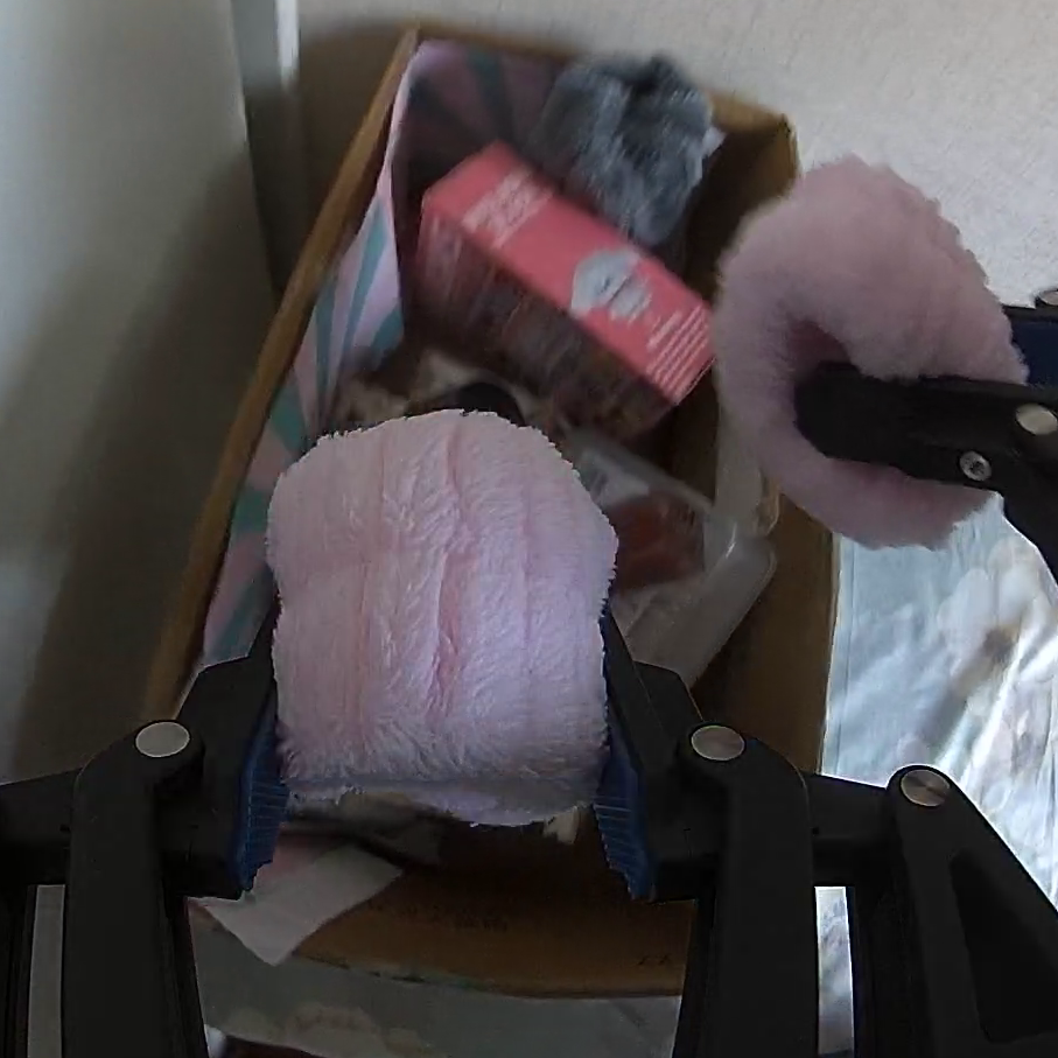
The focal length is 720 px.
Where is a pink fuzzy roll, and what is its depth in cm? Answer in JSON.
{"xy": [438, 551], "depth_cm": 9.4}
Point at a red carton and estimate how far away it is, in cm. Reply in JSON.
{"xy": [587, 320], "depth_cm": 22.7}
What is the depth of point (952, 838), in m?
0.052
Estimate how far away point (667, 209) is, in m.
0.237
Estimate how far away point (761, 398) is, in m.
0.160
